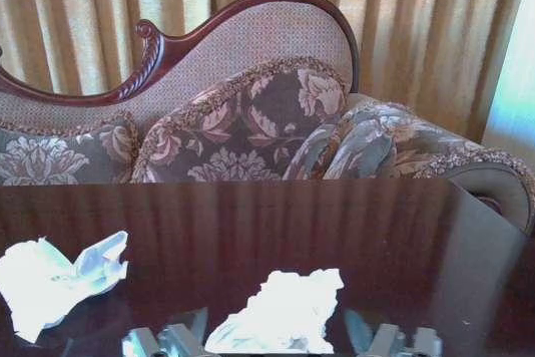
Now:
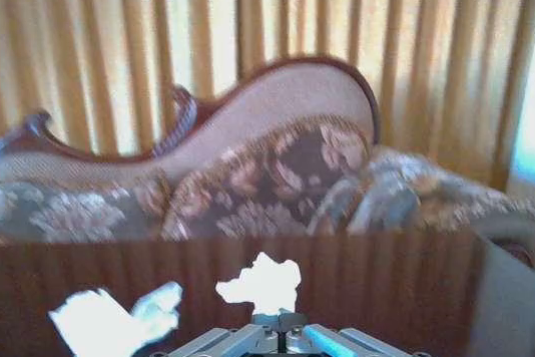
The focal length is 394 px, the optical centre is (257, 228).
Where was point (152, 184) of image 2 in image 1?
[119, 128]
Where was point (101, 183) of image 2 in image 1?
[63, 125]
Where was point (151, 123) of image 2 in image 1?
[117, 62]
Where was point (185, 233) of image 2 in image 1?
[155, 180]
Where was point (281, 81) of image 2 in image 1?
[256, 18]
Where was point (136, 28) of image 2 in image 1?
out of view
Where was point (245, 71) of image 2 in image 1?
[219, 4]
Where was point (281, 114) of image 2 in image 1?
[256, 55]
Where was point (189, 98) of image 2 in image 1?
[158, 34]
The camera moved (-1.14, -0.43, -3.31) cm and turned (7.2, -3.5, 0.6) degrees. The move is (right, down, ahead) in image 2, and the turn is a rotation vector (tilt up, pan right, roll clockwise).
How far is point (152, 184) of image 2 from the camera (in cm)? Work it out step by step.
Match in image 1: (119, 128)
Lens distortion: small
Without the rotation = (119, 128) rotated by (-7.2, 3.5, -0.6) degrees = (148, 182)
Shift in x = 148 - 152 = -4 px, too small to triangulate
Estimated depth: about 146.1 cm
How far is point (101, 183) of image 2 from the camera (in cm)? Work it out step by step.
Match in image 1: (63, 125)
Lens distortion: small
Without the rotation = (63, 125) rotated by (-7.2, 3.5, -0.6) degrees = (95, 180)
Shift in x = 95 - 101 = -6 px, too small to triangulate
Estimated depth: about 151.2 cm
